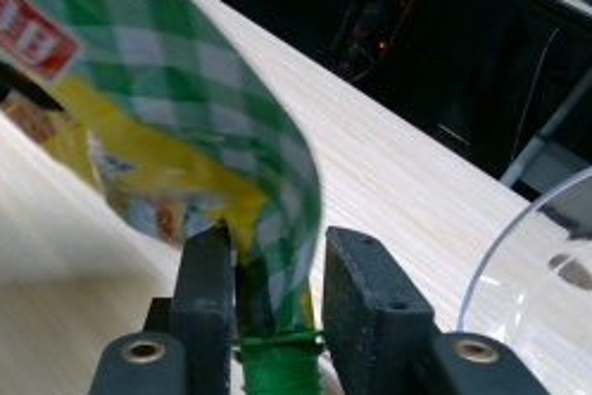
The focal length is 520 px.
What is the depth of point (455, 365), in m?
0.068
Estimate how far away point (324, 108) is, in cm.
52.4
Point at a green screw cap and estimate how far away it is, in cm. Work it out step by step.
Pixel: (284, 393)
Opposite edges: (247, 389), (320, 380)
Apparent span = √((320 − 247)² + (389 − 380)²) = 74 px
Physical span ≈ 1.4 cm
Distance from the camera = focal length × physical span ÷ apparent span = 520 × 1.4 ÷ 74 = 9.8 cm
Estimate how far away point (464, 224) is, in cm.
43.3
